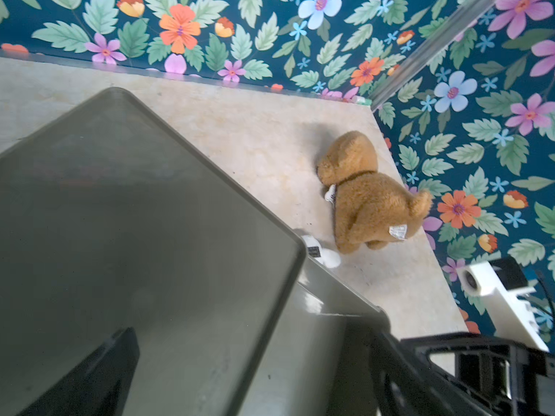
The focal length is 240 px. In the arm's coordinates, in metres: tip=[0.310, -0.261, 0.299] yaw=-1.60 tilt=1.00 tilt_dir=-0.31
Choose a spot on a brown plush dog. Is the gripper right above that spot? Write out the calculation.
Brown plush dog: pixel (375, 205)
Where the gripper would land: (208, 339)
Offset right in the picture ≈ 0.299 m
Offset up in the picture ≈ 0.191 m
Picture right, in the arm's axes = (cos(yaw), sin(yaw)) = (cos(-1.60), sin(-1.60)) = (-0.029, -1.000)
Picture up, in the arm's axes = (-sin(yaw), cos(yaw)) = (1.000, -0.029)
Move = offset right × picture right + offset up × picture up = 0.299 × (-0.029, -1.000) + 0.191 × (1.000, -0.029) = (0.182, -0.305) m
New position = tip + move = (0.310, -0.261) + (0.182, -0.305) = (0.492, -0.566) m
Length of the move = √(0.182² + (-0.305)²) = 0.355 m
Lined up (within 0.02 m)? 0.355 ≥ 0.02, so no
